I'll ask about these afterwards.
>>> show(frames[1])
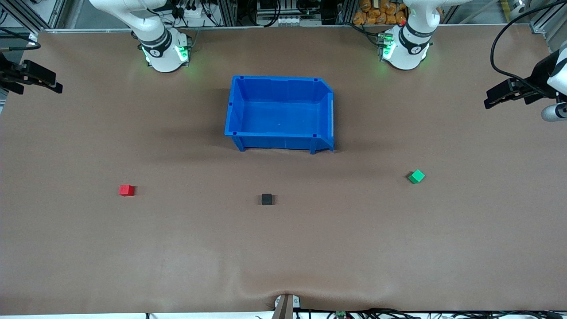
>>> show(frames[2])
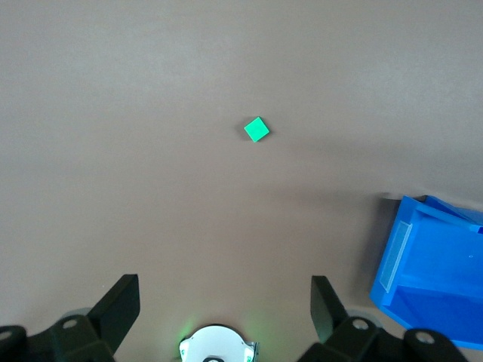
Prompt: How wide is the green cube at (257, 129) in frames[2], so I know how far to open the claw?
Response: I'd estimate 3.9 cm.

